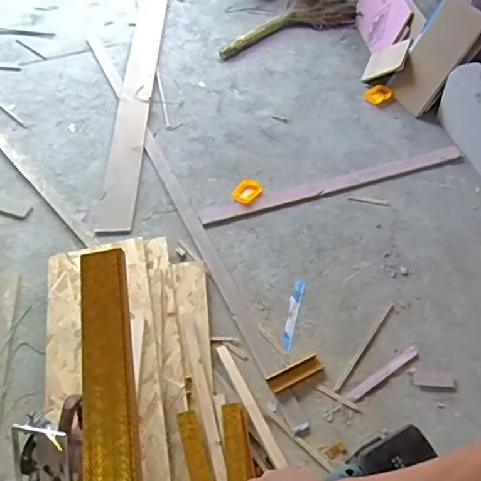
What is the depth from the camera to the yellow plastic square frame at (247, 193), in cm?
176.8
